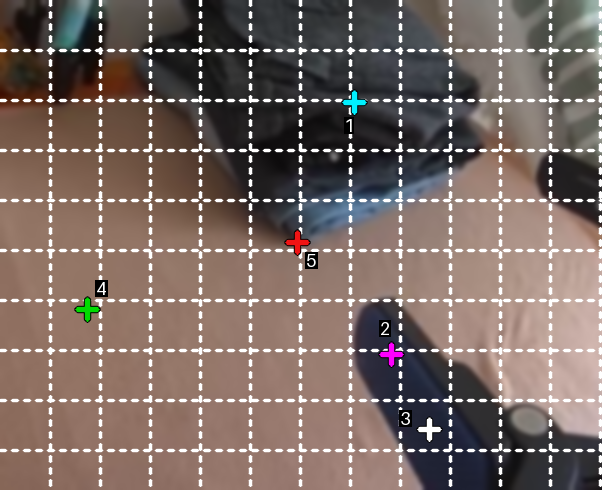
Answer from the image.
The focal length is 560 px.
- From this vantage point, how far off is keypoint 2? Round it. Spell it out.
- Eleven centimetres
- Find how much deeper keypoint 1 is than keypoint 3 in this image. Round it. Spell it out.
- Twenty-nine centimetres
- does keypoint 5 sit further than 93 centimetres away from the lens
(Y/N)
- N
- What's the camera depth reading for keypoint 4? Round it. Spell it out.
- Thirty-two centimetres
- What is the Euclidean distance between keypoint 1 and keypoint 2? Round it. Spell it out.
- Thirty centimetres
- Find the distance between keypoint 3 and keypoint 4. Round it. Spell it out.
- Twenty-eight centimetres
